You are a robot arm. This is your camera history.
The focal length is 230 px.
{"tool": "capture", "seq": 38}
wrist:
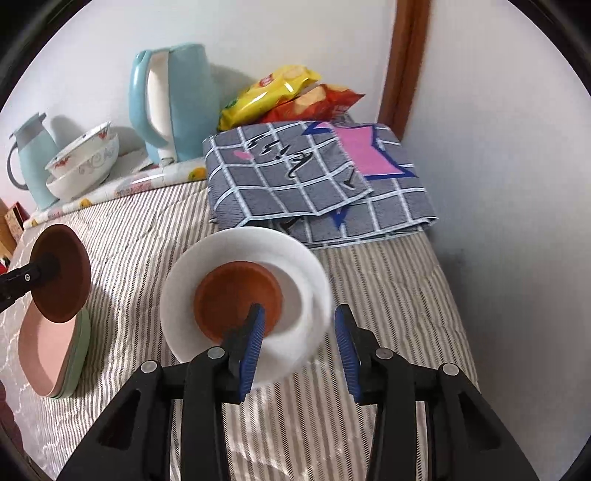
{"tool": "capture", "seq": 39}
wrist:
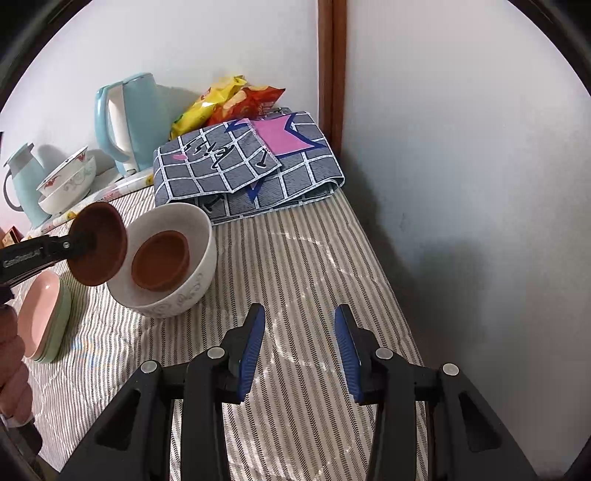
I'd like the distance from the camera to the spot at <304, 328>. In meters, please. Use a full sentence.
The depth of the spot at <304, 328> is 0.20 meters.
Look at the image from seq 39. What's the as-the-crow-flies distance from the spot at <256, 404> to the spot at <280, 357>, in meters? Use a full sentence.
distance from the spot at <256, 404> to the spot at <280, 357> is roughly 0.05 meters
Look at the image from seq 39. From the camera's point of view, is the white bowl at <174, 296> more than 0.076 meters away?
yes
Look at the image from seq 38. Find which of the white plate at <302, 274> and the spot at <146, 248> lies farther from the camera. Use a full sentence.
Looking at the white plate at <302, 274> and the spot at <146, 248>, the one further back is the spot at <146, 248>.
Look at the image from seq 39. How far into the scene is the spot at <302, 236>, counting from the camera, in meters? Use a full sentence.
The range from the camera to the spot at <302, 236> is 0.26 meters.
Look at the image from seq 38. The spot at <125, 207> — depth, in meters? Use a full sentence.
The image puts the spot at <125, 207> at a depth of 0.28 meters.
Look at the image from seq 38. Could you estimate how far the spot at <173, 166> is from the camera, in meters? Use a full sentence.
Measured from the camera, the spot at <173, 166> is 0.28 meters away.
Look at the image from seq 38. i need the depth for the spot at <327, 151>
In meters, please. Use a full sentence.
The depth of the spot at <327, 151> is 0.26 meters.
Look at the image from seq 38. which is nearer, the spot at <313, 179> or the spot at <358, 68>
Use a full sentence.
In the comparison between the spot at <313, 179> and the spot at <358, 68>, the closer to the camera is the spot at <313, 179>.
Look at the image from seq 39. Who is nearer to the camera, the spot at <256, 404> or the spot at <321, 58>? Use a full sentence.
Between the spot at <256, 404> and the spot at <321, 58>, the lens is nearest to the spot at <256, 404>.
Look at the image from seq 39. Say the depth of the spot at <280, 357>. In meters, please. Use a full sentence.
The distance from the camera to the spot at <280, 357> is 0.18 meters.
